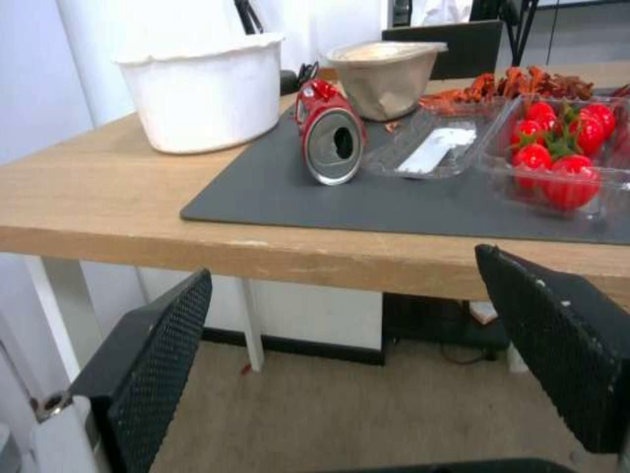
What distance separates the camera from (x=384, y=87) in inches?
16.15

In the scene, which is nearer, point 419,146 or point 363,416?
point 419,146

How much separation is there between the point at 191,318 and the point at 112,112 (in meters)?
1.11

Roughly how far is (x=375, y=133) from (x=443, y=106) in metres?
0.10

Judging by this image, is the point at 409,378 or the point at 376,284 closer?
the point at 376,284

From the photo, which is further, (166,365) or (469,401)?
(469,401)

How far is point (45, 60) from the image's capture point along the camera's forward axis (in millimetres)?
824

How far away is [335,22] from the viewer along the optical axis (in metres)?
0.74

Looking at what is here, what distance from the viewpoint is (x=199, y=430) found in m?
1.03

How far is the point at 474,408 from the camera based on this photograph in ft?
3.24

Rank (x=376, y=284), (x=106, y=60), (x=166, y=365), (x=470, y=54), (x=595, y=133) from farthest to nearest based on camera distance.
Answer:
1. (x=106, y=60)
2. (x=470, y=54)
3. (x=595, y=133)
4. (x=376, y=284)
5. (x=166, y=365)

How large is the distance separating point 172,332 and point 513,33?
227.6 cm

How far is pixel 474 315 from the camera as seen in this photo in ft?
3.87

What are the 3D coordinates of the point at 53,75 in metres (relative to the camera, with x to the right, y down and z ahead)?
(-0.692, -0.327, 0.843)

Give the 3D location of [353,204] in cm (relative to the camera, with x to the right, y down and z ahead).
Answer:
(3.3, -2.2, 26.8)

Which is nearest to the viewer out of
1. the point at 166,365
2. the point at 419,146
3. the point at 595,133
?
the point at 166,365

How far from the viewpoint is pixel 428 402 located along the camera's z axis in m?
1.02

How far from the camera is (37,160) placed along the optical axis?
1.513 feet

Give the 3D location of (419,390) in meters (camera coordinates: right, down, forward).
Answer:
(0.348, 0.374, 1.054)

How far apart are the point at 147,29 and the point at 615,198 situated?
3.358ft

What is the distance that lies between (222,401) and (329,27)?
93.2cm

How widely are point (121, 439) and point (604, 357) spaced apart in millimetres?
104

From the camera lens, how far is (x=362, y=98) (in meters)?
0.43
